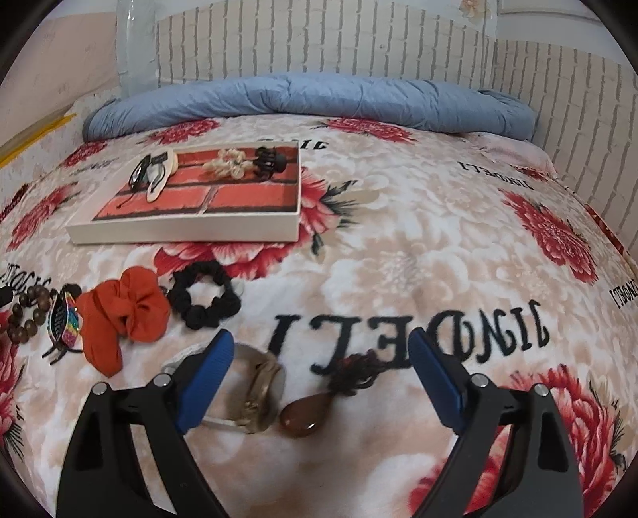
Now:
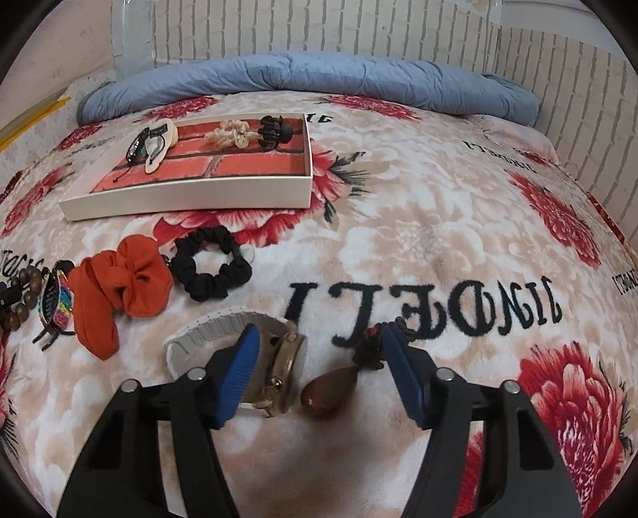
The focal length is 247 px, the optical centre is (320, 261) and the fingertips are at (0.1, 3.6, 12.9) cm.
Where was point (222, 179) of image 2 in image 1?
[216, 215]
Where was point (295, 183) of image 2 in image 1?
[284, 219]
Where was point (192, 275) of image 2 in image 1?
[187, 307]
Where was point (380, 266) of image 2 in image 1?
[361, 298]
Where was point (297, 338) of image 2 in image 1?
[274, 367]
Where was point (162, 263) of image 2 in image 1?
[161, 294]
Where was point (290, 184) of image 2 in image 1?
[278, 220]
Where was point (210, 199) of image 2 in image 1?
[205, 233]
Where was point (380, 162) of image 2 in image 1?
[370, 191]
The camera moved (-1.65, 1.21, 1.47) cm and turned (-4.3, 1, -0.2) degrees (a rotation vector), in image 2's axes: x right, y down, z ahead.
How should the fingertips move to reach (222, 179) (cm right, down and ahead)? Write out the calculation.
Same point in image 1: (216, 215)
Lens distortion: too large to triangulate
Estimated depth ~ 19.5 cm
Right of the camera ~ -8.6 cm
Down from the camera ~ -7.2 cm
From the fingertips = (right, down, depth) - fingertips = (-8.6, -7.2, 19.5) - (0.1, 3.6, 12.9) = (-8.7, -10.8, 6.6) cm
Between the fingers? no
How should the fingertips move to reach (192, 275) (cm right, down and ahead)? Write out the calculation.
Same point in image 1: (187, 307)
Lens distortion: too large to triangulate
Estimated depth ~ 15.2 cm
Right of the camera ~ -8.7 cm
Down from the camera ~ 1.0 cm
From the fingertips = (right, down, depth) - fingertips = (-8.7, 1.0, 15.2) - (0.1, 3.6, 12.9) = (-8.8, -2.6, 2.3) cm
Between the fingers? no
